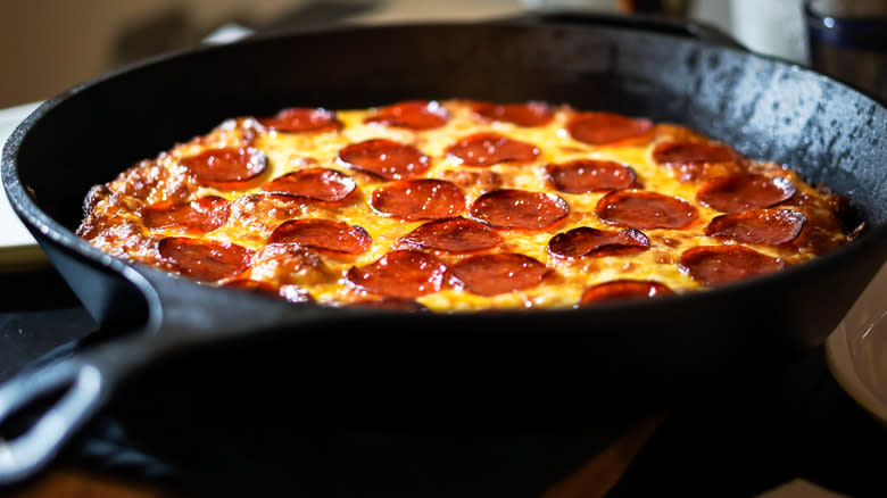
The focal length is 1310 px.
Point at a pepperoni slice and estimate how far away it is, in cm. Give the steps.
Position in the image: (645, 210)
Edges: (595, 206), (698, 214)
Apparent size = sqrt((698 - 595)^2 + (214 - 206)^2) = 103 px
Physical size: about 3.5 cm
Distance = focal length * physical size / apparent size = 1310 * 3.5 / 103 = 44.5 cm
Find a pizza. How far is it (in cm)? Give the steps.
Position in the image: (458, 207)
Edges: (89, 201), (839, 213)
Apparent size = sqrt((839 - 89)^2 + (213 - 201)^2) = 750 px
Physical size: about 24.9 cm
Distance = focal length * physical size / apparent size = 1310 * 24.9 / 750 = 43.5 cm
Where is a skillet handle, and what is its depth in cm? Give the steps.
Position in the image: (643, 25)
Edges: (527, 18), (747, 50)
Apparent size = sqrt((747 - 527)^2 + (50 - 18)^2) = 222 px
Physical size: about 9.1 cm
Distance = focal length * physical size / apparent size = 1310 * 9.1 / 222 = 53.7 cm
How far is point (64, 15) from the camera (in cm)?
70.4
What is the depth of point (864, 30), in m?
0.547
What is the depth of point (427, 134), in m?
0.502
